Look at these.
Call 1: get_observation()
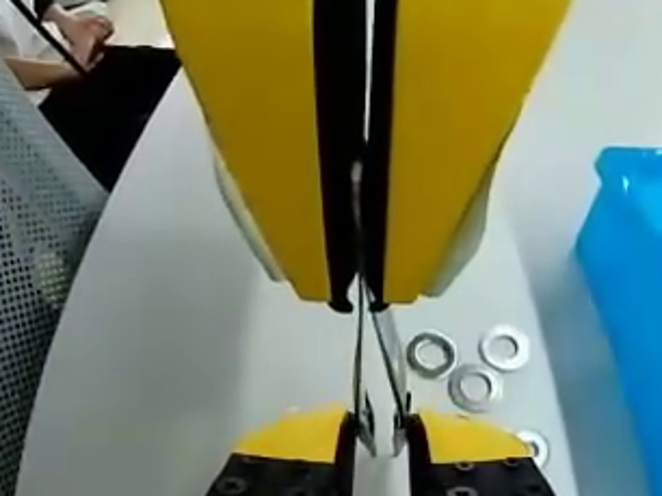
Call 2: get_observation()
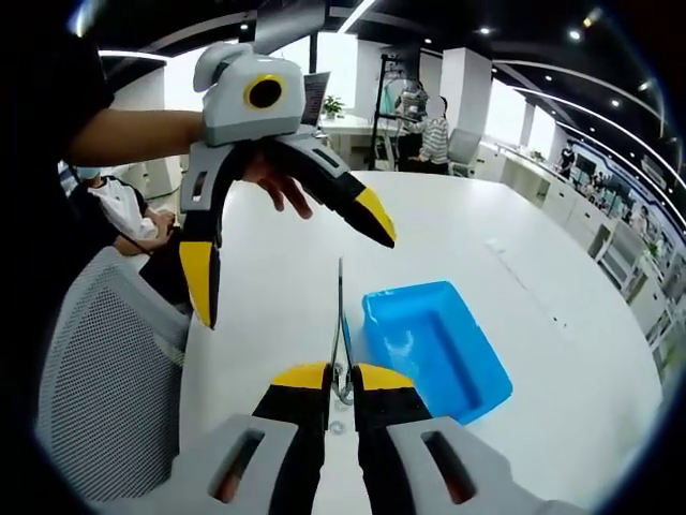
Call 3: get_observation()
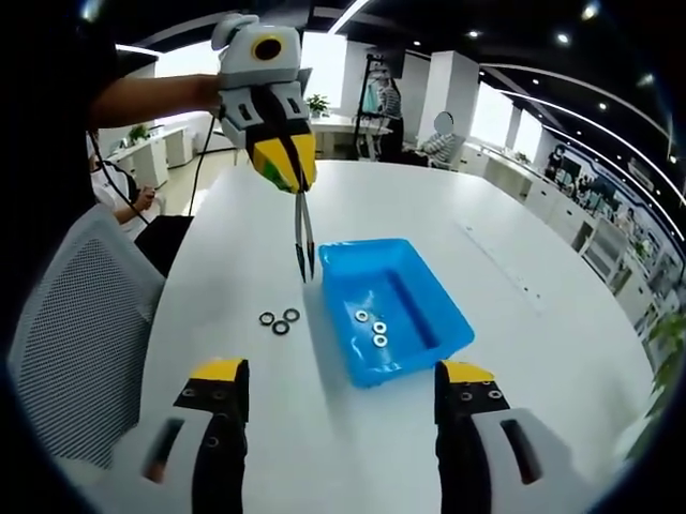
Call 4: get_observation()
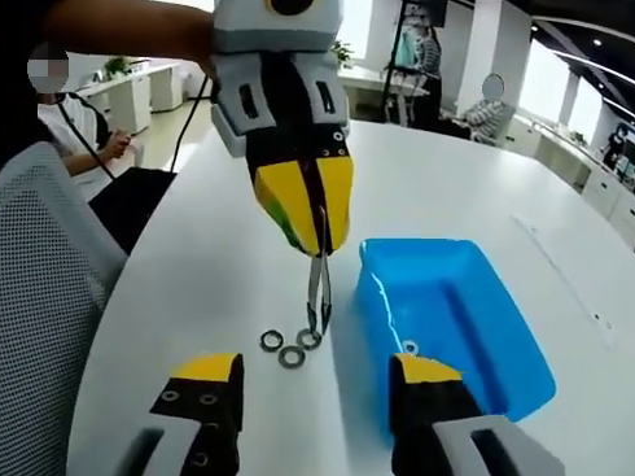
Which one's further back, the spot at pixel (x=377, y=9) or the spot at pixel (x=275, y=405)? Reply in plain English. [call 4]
Of the pair the spot at pixel (x=377, y=9) and the spot at pixel (x=275, y=405), the one farther out is the spot at pixel (x=377, y=9).
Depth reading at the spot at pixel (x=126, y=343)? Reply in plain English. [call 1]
In camera coordinates, the spot at pixel (x=126, y=343) has a depth of 170 millimeters.
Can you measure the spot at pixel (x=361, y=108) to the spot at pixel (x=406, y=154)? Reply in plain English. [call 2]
The segment joining the spot at pixel (x=361, y=108) and the spot at pixel (x=406, y=154) has a length of 2075 millimeters.
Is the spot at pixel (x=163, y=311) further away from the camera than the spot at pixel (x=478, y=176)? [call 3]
nope
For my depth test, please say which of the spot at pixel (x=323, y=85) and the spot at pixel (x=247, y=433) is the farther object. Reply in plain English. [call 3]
Of the spot at pixel (x=323, y=85) and the spot at pixel (x=247, y=433), the one farther from the camera is the spot at pixel (x=323, y=85).
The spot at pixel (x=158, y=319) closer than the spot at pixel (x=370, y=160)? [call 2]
yep
